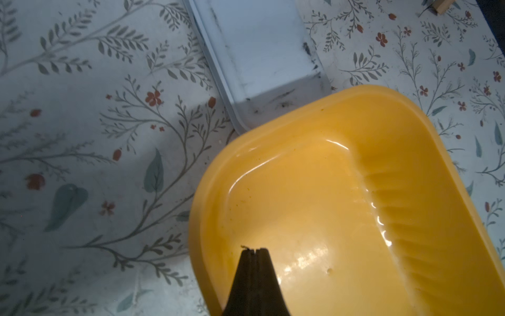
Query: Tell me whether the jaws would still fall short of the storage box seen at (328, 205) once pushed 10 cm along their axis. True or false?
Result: false
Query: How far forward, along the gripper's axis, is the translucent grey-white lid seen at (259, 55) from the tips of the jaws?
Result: roughly 98 mm
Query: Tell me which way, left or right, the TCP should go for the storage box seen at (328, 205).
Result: right
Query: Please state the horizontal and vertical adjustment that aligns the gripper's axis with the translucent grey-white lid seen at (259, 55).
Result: right: 6 mm; up: 93 mm
